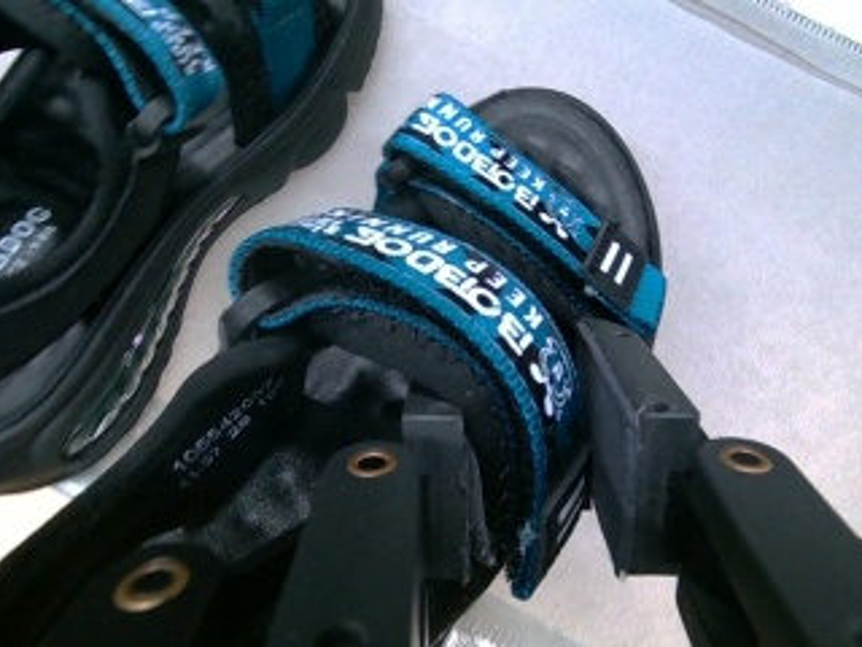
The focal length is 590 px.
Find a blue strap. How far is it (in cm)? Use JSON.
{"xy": [445, 141], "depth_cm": 10.3}
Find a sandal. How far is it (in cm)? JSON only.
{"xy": [165, 101], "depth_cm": 12.6}
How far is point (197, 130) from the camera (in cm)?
13.6
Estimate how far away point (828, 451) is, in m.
0.169
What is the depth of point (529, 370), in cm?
8.4
